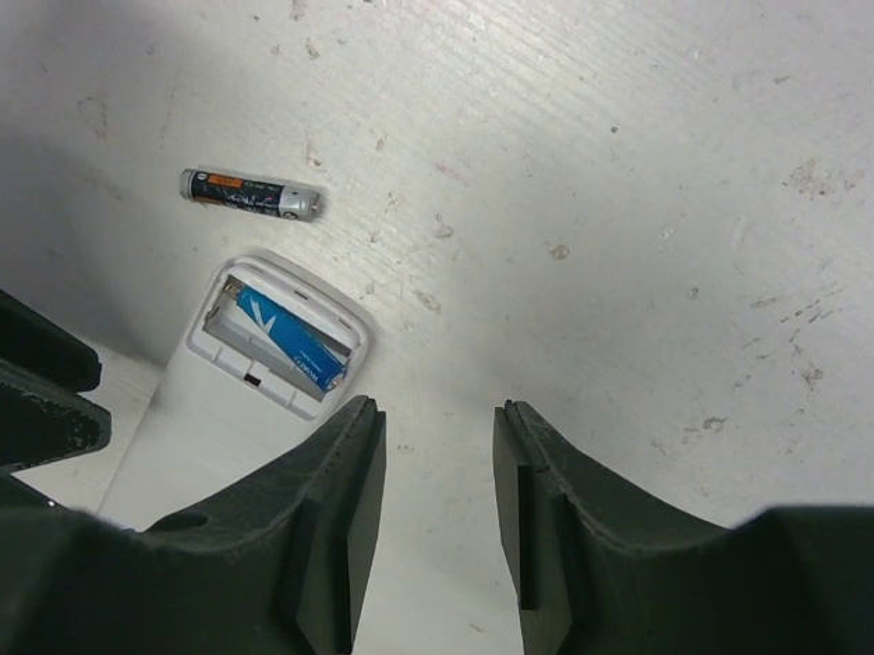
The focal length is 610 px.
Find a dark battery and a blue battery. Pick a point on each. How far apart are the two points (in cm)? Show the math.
Dark battery: at (287, 201), depth ≈ 18.4 cm
Blue battery: at (279, 324), depth ≈ 19.6 cm
Offset in the image plane ≈ 3.8 cm
Depth offset = 19.6 − 18.4 = 1.2 cm
Straight-line distance = √(offset in the image plane² + depth offset²) = √(3.8² + 1.2²) = 4.0 cm
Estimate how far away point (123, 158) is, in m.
0.194
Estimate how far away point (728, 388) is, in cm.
19.7
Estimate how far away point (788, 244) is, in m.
0.181
